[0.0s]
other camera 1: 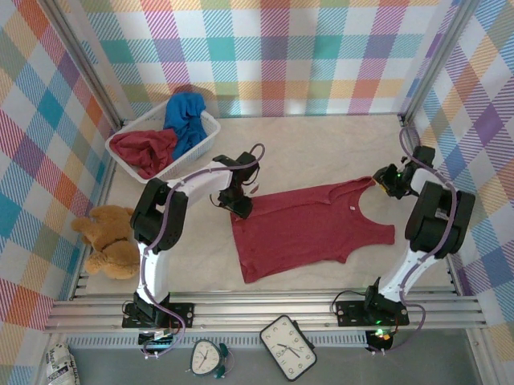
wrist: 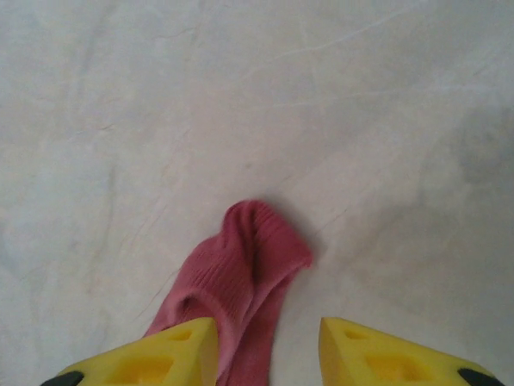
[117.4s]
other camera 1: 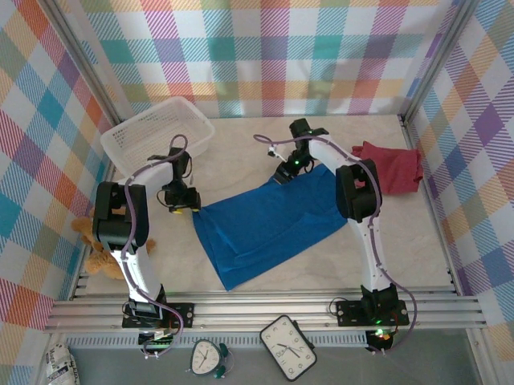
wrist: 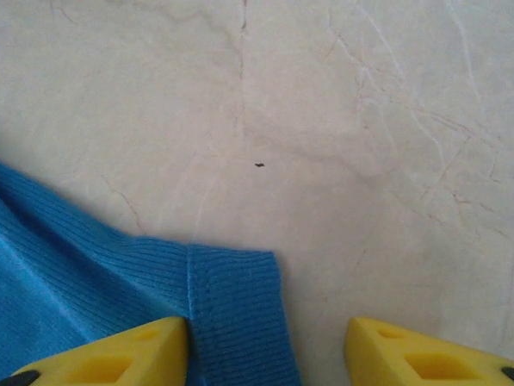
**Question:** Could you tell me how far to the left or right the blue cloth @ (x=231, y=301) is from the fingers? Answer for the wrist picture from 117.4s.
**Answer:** Left by 1.0 cm.

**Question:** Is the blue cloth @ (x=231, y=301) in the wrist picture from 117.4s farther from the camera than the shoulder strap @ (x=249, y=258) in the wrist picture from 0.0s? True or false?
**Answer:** False.

